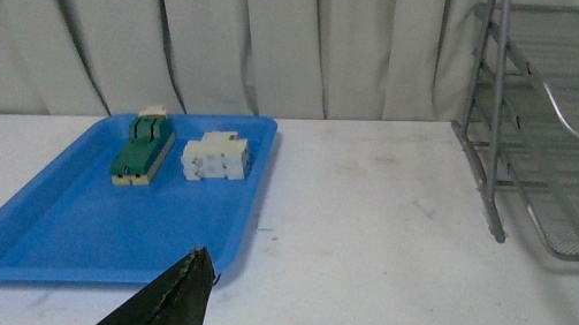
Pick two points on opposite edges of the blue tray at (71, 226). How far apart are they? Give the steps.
Real size ~ 26.5 cm
Edge pixels: (10, 199), (253, 199)
Size in the image = 253 - 10 = 243 px
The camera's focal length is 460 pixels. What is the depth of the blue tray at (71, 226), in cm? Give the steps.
Distance from the camera = focal length * real size / size in the image = 460 * 26.5 / 243 = 50.2 cm
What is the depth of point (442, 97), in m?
0.713
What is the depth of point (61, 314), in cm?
40.6
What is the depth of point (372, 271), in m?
0.457
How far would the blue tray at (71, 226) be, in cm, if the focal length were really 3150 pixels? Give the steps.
Distance from the camera = focal length * real size / size in the image = 3150 * 26.5 / 243 = 343.5 cm
